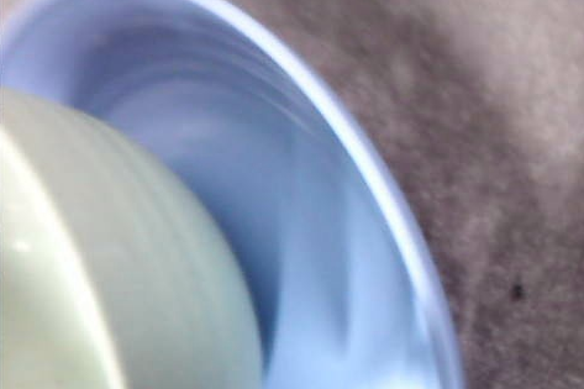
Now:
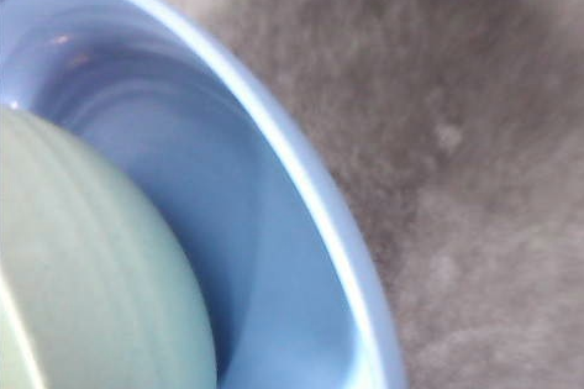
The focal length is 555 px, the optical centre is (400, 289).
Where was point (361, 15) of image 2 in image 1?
out of view
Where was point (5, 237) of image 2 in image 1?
out of view
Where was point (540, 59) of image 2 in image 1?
out of view
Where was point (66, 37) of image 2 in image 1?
out of view
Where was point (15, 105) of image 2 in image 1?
out of view
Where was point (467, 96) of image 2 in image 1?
out of view
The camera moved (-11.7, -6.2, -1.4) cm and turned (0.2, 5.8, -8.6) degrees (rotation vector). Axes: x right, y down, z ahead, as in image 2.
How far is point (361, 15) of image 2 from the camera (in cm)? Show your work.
Match in image 1: out of view, so can't triangulate
Depth by eye ≈ 18.4 cm
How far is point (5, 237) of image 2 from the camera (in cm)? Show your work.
Match in image 1: out of view, so can't triangulate
Depth by eye ≈ 8.7 cm
